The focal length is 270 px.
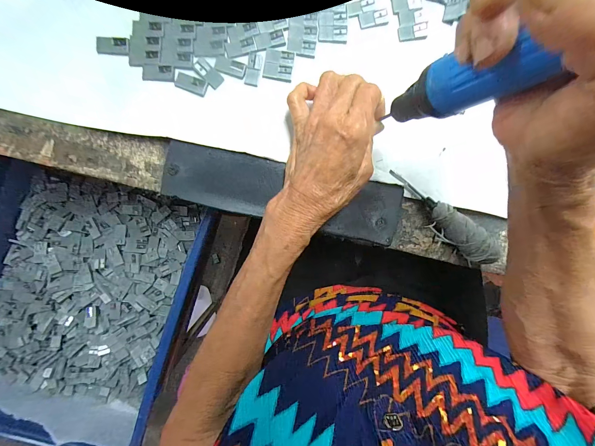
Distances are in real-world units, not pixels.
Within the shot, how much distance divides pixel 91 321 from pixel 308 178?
0.391 m

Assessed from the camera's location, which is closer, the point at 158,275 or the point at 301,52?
the point at 301,52

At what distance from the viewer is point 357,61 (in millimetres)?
260

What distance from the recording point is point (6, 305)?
1.263 ft

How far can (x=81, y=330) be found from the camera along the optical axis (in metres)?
0.386

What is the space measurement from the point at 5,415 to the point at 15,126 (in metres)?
0.394

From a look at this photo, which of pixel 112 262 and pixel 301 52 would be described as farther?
pixel 112 262

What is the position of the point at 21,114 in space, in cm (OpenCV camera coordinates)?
(-24.0, -9.4, 23.6)

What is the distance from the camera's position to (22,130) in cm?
23.7

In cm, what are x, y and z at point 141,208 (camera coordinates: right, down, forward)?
(-22.4, -2.1, 39.1)

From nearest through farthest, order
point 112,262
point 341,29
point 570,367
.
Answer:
point 570,367 → point 341,29 → point 112,262

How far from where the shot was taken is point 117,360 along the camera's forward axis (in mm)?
393

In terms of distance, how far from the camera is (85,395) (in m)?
0.403

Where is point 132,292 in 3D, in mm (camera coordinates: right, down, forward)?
(-235, 99, 386)

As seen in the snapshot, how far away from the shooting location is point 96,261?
14.98 inches

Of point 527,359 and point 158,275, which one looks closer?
point 527,359

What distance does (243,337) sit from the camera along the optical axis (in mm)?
215

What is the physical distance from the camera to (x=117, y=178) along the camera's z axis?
243mm

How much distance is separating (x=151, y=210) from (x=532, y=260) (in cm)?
42.4

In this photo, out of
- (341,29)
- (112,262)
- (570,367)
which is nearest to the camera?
(570,367)

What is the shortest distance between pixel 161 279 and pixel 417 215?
1.149ft

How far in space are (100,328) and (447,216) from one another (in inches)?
18.28

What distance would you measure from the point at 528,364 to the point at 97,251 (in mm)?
501
